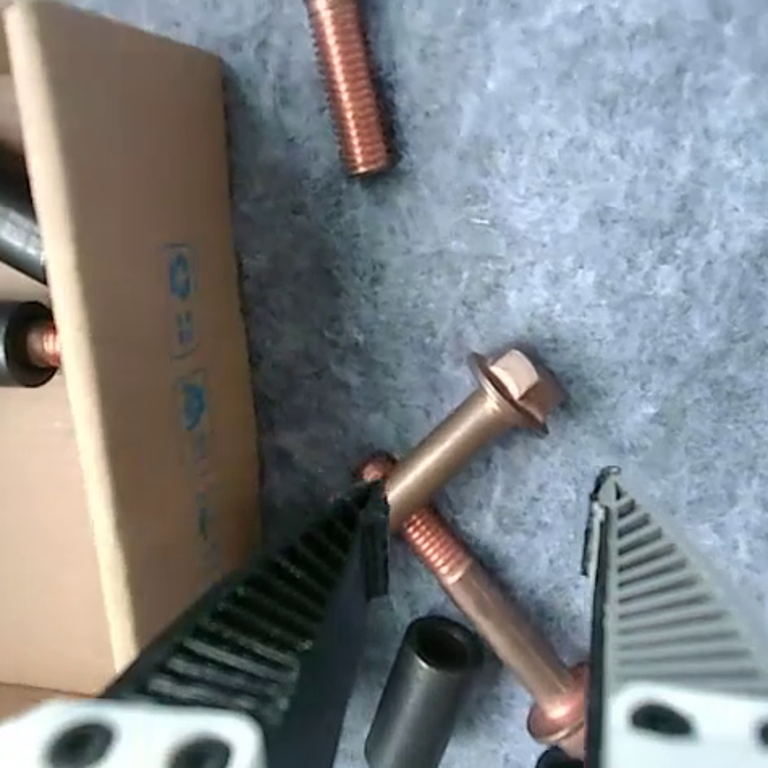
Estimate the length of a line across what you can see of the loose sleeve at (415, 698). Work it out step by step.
Physical span ≈ 1.7 cm
Edges: (386, 685), (457, 716)
Span in pixels = sqrt((457 - 386)^2 + (716 - 685)^2) = 77 px
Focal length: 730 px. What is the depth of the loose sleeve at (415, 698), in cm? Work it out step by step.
Distance = focal length * physical span / span in pixels = 730 * 1.7 / 77 = 16.1 cm
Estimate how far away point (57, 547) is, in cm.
17.8
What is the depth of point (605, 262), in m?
0.134
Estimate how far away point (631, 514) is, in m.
0.111
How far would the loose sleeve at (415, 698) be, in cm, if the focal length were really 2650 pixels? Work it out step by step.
Distance = focal length * physical span / span in pixels = 2650 * 1.7 / 77 = 58.5 cm
